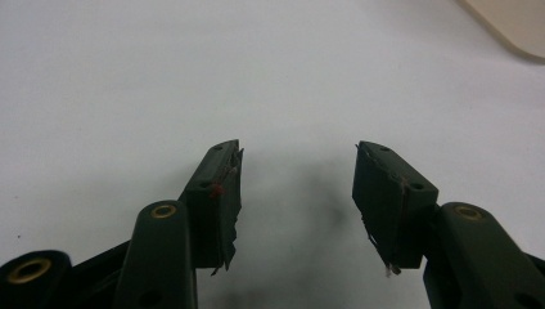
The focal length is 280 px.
- How far is the spot at pixel column 500, row 258 from me, looking through this camera?
- approx. 53 millimetres
- Work out how far the tray at column 514, row 21 is from the camera's viewpoint.
- approx. 193 millimetres
- Estimate, in the real 3D scene, the distance from the tray at column 514, row 21 to the spot at pixel column 334, row 250.
- approx. 211 millimetres
- depth check: the spot at pixel column 315, row 108 beyond the spot at pixel column 334, row 250?
- yes
- How far into the scene is the spot at pixel column 476, row 66, counting from the camera?
- approx. 167 millimetres
- The spot at pixel column 437, row 74 or the spot at pixel column 273, row 210, which one's closer?
- the spot at pixel column 273, row 210
- Distance between the spot at pixel column 500, row 258 and the spot at pixel column 315, row 108 please
- approx. 104 millimetres
